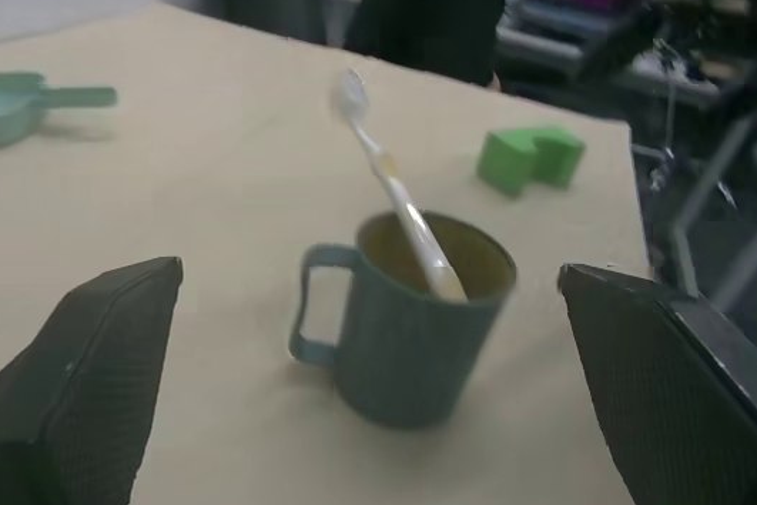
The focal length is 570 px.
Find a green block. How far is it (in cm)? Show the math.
Location: (543, 154)
Opposite edges: (477, 165), (581, 157)
Span in the image = √((581 − 477)² + (165 − 157)²) = 104 px
Physical span ≈ 10.4 cm
Distance = focal length × physical span / span in the image = 570 × 10.4 / 104 = 57.0 cm
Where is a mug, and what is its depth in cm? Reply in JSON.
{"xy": [401, 361], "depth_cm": 26.9}
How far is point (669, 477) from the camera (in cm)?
7.0
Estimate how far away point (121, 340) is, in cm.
7.4
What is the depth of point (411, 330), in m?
0.261
